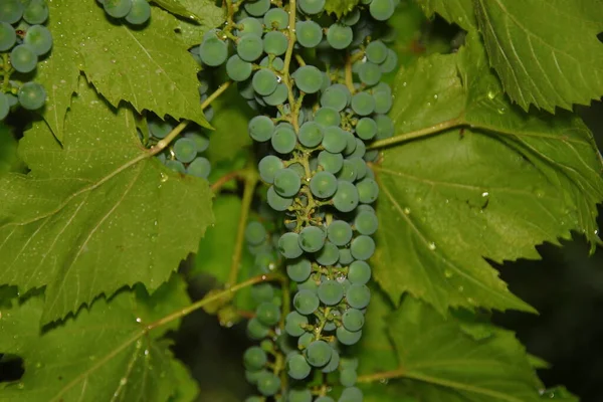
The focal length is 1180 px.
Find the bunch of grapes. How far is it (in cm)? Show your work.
Location: (181, 148)
Edges: (147, 119), (210, 172)
Span in pixels = sqrt((210 - 147)**2 + (172 - 119)**2) = 82 px
Actual span ~ 3.5 cm
Distance = focal length * actual span / span in pixels = 1180 * 3.5 / 82 = 50.4 cm
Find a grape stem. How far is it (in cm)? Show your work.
Location: (242, 225)
Edges: (228, 286), (252, 170)
Span in pixels = sqrt((252 - 228)**2 + (286 - 170)**2) = 118 px
Actual span ~ 5.7 cm
Distance = focal length * actual span / span in pixels = 1180 * 5.7 / 118 = 57.0 cm
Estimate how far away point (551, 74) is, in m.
0.463
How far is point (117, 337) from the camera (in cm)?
51.7
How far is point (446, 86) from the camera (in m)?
0.520
